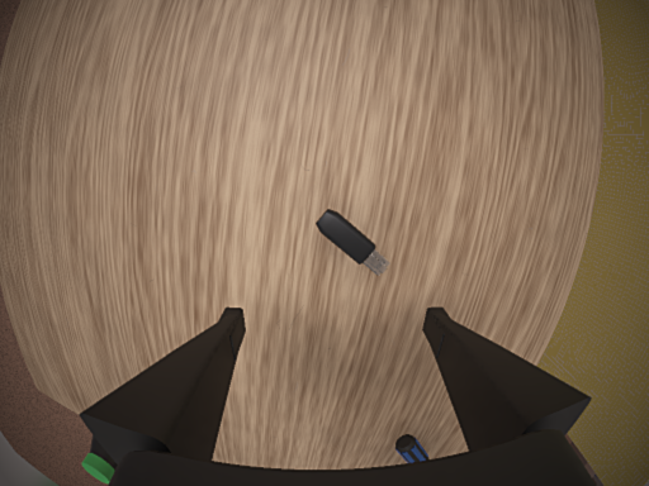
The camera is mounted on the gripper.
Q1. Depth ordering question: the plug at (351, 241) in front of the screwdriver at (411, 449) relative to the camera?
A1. yes

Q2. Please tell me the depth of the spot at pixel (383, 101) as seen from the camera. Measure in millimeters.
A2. about 167 mm

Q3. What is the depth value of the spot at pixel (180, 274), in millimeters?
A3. about 197 mm

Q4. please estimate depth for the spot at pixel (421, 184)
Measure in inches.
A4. about 7.1 in

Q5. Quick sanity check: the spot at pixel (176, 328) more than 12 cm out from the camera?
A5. yes

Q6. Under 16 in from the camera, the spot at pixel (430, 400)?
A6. yes

